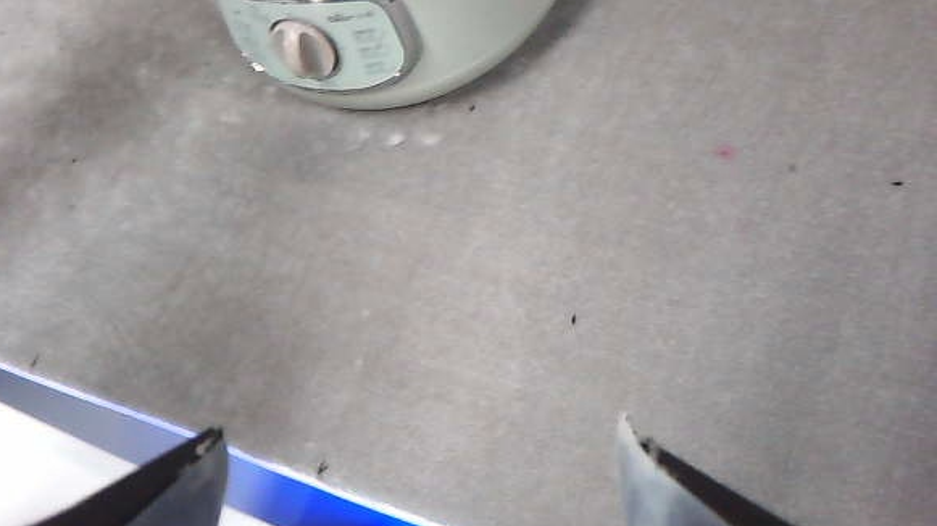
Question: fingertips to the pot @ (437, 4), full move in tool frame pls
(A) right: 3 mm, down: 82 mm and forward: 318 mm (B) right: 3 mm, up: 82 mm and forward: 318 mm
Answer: (B)

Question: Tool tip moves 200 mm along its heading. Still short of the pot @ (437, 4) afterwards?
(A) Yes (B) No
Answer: (A)

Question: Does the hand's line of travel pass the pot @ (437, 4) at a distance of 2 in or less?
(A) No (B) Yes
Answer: (A)

